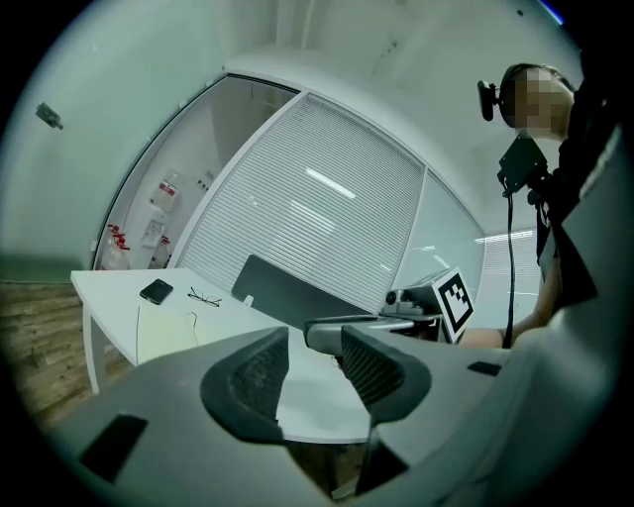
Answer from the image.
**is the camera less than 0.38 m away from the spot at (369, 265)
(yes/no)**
no

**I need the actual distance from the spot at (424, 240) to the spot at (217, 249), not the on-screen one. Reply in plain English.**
Between the spot at (424, 240) and the spot at (217, 249), the distance is 141.6 cm.

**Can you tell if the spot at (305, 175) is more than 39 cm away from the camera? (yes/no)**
yes

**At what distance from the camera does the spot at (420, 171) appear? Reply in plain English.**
In this image, the depth of the spot at (420, 171) is roughly 108.3 cm.

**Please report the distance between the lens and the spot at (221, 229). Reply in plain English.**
The spot at (221, 229) has a depth from the camera of 75.0 cm.

